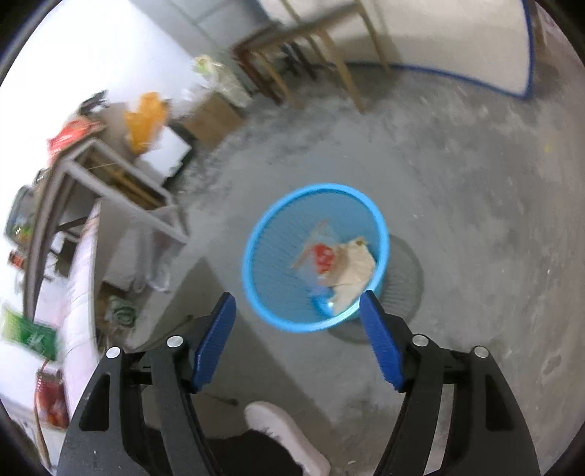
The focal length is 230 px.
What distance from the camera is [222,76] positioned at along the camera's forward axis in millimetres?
1152

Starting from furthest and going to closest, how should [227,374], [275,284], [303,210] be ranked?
[227,374] → [303,210] → [275,284]

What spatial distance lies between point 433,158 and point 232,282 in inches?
28.36

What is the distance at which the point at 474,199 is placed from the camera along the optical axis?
1.386ft

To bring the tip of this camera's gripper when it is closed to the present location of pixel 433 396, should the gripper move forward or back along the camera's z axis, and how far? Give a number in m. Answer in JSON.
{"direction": "back", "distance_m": 0.085}

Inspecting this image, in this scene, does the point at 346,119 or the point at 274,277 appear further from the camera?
the point at 346,119

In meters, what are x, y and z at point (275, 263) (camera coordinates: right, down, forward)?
(-0.044, 0.042, 0.434)

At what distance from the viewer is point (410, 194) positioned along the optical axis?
523mm

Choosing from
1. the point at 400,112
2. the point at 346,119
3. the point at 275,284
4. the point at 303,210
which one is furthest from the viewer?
the point at 346,119

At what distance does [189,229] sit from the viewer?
3.230 ft

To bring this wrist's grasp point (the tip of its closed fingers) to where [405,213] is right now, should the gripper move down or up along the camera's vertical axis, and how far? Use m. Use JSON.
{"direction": "up", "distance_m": 0.106}

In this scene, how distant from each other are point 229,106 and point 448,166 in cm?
118.5

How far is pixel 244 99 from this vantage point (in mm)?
1322

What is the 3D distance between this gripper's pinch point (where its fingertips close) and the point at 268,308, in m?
0.223

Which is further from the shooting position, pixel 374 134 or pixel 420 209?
pixel 374 134

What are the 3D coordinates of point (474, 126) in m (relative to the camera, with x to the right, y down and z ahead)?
(0.563, -0.366, 0.484)

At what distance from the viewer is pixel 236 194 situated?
2.965ft

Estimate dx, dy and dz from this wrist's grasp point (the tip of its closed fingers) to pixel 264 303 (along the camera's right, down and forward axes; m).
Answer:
(-0.055, 0.060, 0.213)

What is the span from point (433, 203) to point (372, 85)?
2.288ft

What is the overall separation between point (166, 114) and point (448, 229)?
177.4 cm

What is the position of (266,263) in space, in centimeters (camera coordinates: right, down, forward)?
(-5.9, 4.0, 41.4)

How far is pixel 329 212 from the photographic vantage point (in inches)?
16.90

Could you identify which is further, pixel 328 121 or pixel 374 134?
pixel 328 121

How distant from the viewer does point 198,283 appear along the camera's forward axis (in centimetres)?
78.7

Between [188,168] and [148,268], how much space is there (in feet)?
2.535

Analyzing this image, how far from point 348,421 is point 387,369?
0.456 metres

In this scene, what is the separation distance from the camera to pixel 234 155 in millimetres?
1087
